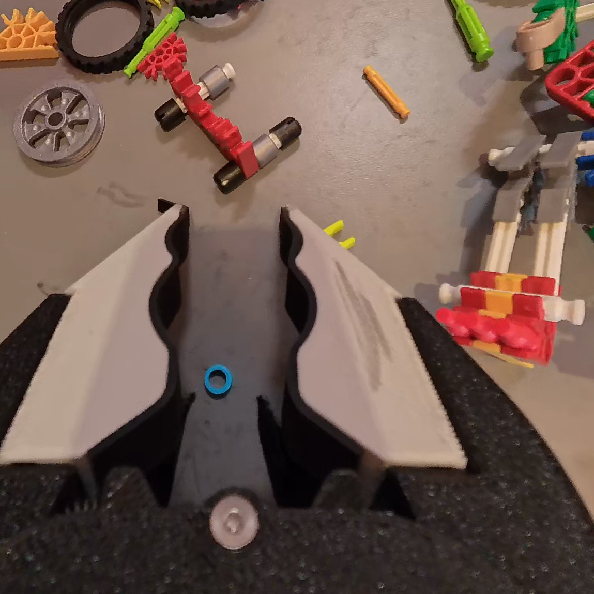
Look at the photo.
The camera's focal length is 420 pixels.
[request] Camera-to-point at (49, 436) range, in centimetres? A rough figure will do.
[reply] 6 centimetres
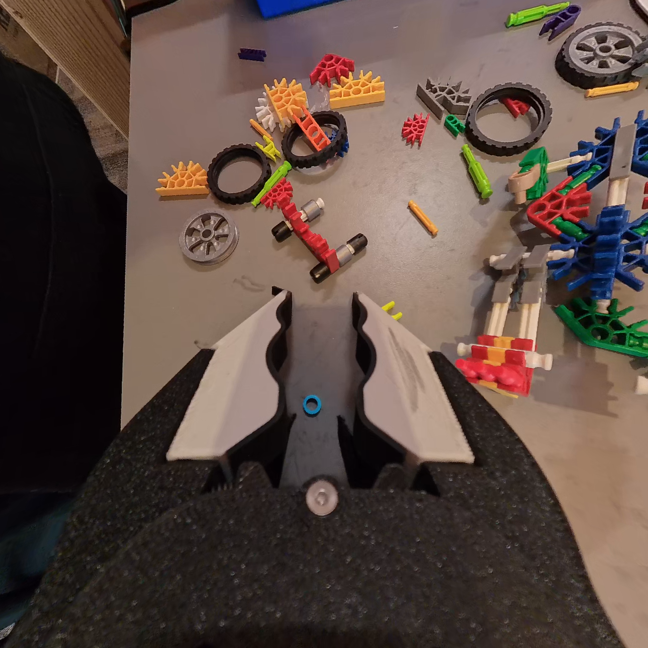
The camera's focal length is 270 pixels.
[request] Camera-to-point at (201, 340) range, in centimetres? A rough figure will do.
[reply] 16 centimetres
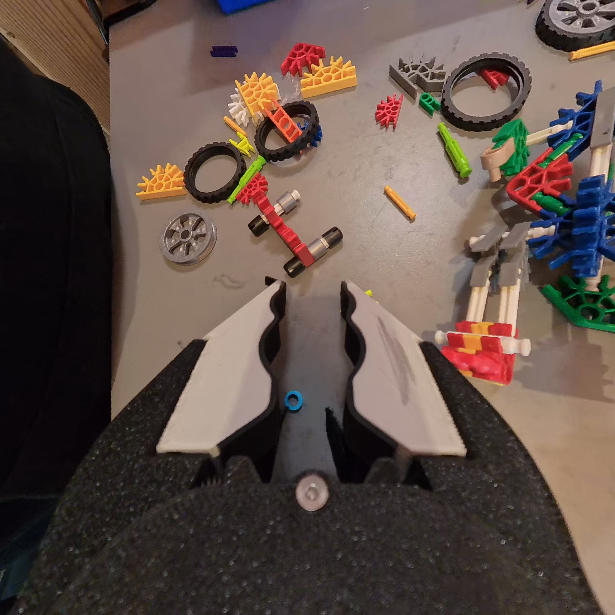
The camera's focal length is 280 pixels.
[request] Camera-to-point at (512, 327) range, in centimetres? A rough figure will do.
[reply] 11 centimetres
